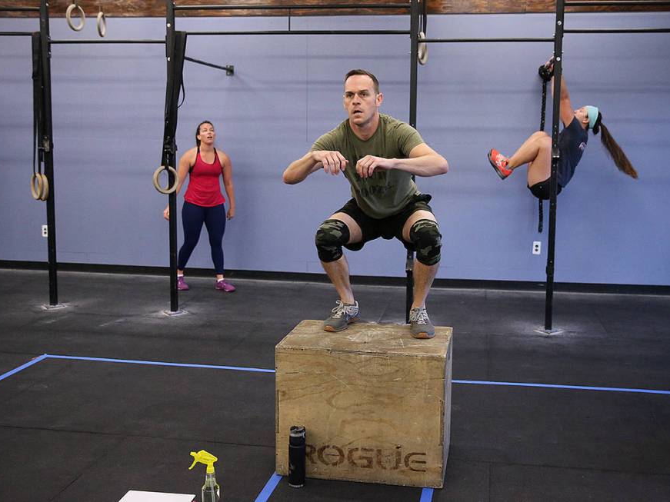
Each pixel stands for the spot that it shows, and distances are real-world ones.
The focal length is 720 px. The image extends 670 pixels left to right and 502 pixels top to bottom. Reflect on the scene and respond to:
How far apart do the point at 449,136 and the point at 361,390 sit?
3894 millimetres

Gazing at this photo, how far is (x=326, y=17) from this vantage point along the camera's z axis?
6.08 metres

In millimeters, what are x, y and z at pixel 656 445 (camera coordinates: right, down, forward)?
(1243, 753, 2788)

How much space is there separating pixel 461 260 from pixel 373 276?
763mm

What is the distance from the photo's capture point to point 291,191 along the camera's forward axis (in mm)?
6290

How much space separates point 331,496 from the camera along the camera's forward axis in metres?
2.40

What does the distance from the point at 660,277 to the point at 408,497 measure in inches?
168

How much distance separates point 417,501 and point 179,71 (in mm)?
3389

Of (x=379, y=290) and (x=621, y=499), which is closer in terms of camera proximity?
(x=621, y=499)

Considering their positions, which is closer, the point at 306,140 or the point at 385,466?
the point at 385,466

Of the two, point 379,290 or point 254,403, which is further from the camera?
point 379,290

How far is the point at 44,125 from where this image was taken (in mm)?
5041

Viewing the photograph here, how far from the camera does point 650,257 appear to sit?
5848 millimetres

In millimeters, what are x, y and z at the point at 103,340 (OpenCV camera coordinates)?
(-1392, 537, 4377)

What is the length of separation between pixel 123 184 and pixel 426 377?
4.77 m

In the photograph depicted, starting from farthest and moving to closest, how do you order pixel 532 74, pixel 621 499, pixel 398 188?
1. pixel 532 74
2. pixel 398 188
3. pixel 621 499

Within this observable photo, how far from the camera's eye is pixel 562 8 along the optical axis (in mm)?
4366

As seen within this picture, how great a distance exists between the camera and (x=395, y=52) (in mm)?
6022

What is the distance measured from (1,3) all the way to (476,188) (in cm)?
454

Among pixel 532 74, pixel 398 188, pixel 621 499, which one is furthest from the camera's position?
pixel 532 74

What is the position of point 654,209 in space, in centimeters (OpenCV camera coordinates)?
(257, -33, 580)

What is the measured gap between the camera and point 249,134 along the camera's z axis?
628cm

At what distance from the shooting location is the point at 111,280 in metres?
6.29
